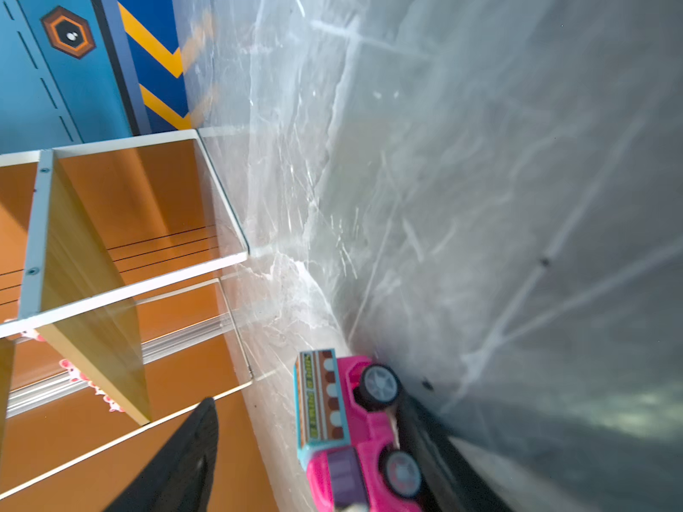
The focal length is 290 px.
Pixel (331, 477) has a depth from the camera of 3.0 in.
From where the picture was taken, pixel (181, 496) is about 2.6 in away.
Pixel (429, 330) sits 3.3 in from the camera.
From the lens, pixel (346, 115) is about 3.4 in away.
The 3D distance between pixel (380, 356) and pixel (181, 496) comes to 2.7 in.
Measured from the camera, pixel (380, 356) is 4.2 in away.
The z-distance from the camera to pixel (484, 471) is 3.1 in.
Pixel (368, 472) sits 3.1 in from the camera.
